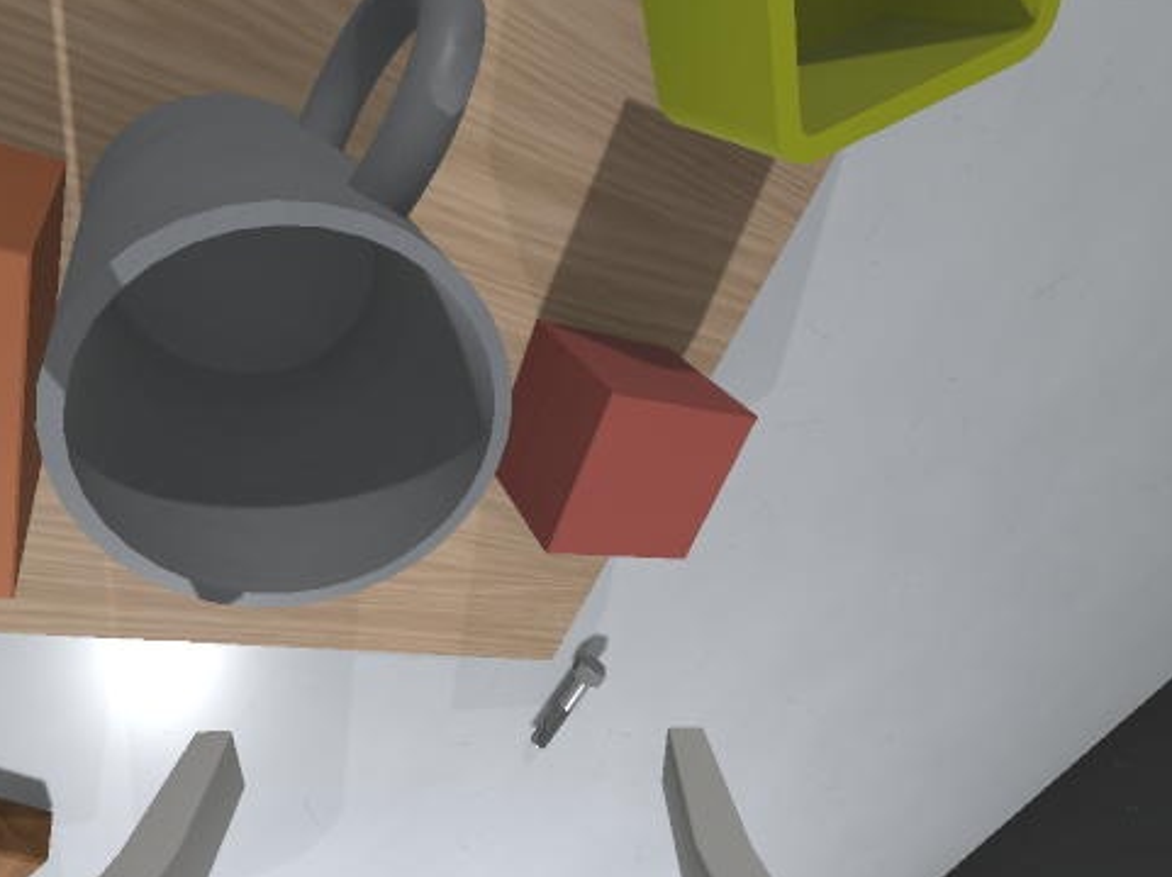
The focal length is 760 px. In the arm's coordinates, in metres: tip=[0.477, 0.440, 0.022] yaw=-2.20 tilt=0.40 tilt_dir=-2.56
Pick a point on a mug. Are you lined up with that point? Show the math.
Mug: at (281, 339)
Where the gripper would land: (321, 407)
Error right in the picture ≈ -0.007 m
Error up in the picture ≈ 0.023 m
Picture right, in the arm's axes = (cos(yaw), sin(yaw)) = (cos(-2.20), sin(-2.20)) = (-0.589, -0.808)
Picture up, in the arm's axes = (-sin(yaw), cos(yaw)) = (0.808, -0.589)
Move = error right × picture right + error up × picture up = -0.007 × (-0.589, -0.808) + 0.023 × (0.808, -0.589) = (0.023, -0.008) m
Goal = tip + move = (0.477, 0.440) + (0.023, -0.008) = (0.500, 0.432) m
Distance to move = √(0.023² + (-0.008)²) = 0.024 m
Lined up (within 0.02 m)? 0.024 ≥ 0.02, so no
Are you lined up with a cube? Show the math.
Cube: at (615, 444)
Where the gripper would land: (321, 407)
Error right in the picture ≈ 0.066 m
Error up in the picture ≈ 0.001 m
Picture right, in the arm's axes = (cos(yaw), sin(yaw)) = (cos(-2.20), sin(-2.20)) = (-0.589, -0.808)
Picture up, in the arm's axes = (-sin(yaw), cos(yaw)) = (0.808, -0.589)
Move = error right × picture right + error up × picture up = 0.066 × (-0.589, -0.808) + 0.001 × (0.808, -0.589) = (-0.038, -0.054) m
Goal = tip + move = (0.477, 0.440) + (-0.038, -0.054) = (0.439, 0.386) m
Distance to move = √((-0.038)² + (-0.054)²) = 0.066 m
Lined up (within 0.02 m)? 0.066 ≥ 0.02, so no
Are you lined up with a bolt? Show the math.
Bolt: at (571, 693)
Where the gripper would land: (321, 407)
Error right in the picture ≈ 0.078 m
Error up in the picture ≈ -0.148 m
Picture right, in the arm's axes = (cos(yaw), sin(yaw)) = (cos(-2.20), sin(-2.20)) = (-0.589, -0.808)
Picture up, in the arm's axes = (-sin(yaw), cos(yaw)) = (0.808, -0.589)
Move = error right × picture right + error up × picture up = 0.078 × (-0.589, -0.808) + (-0.148) × (0.808, -0.589) = (-0.166, 0.024) m
Goal = tip + move = (0.477, 0.440) + (-0.166, 0.024) = (0.311, 0.464) m
Distance to move = √((-0.166)² + 0.024²) = 0.168 m
Lined up (within 0.02 m)? 0.168 ≥ 0.02, so no
